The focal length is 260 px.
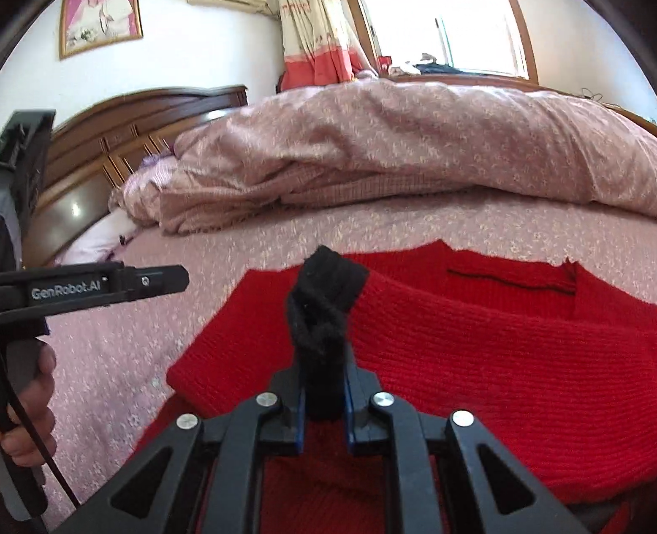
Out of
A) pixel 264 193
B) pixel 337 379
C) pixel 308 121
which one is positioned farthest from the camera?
pixel 264 193

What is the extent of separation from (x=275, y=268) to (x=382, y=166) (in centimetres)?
18.3

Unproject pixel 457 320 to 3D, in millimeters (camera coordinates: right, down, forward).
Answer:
(74, 29, 132)

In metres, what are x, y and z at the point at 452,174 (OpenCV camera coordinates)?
(0.162, -0.122, 0.295)

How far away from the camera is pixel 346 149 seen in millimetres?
314

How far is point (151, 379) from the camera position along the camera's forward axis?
0.181 meters

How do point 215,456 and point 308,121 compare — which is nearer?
point 215,456

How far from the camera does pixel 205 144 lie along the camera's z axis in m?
0.463

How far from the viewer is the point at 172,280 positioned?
0.146 metres

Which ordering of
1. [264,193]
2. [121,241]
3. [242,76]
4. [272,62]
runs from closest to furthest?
[264,193], [121,241], [242,76], [272,62]

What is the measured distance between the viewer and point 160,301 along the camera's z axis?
0.294 metres

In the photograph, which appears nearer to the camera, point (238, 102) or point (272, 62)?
point (238, 102)

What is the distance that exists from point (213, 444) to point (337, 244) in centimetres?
25.6

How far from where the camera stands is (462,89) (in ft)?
0.859

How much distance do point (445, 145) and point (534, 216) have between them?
5.97 inches

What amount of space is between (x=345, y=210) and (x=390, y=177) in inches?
3.09

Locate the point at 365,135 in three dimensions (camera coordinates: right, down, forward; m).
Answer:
(0.049, -0.171, 0.304)

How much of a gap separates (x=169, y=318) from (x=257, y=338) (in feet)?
0.525

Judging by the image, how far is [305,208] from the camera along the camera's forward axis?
39.7 centimetres

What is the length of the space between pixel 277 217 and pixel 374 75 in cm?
215.5

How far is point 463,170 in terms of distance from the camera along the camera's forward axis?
28.7 cm

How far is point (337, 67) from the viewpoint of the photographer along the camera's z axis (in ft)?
5.597

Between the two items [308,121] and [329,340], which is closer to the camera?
[329,340]
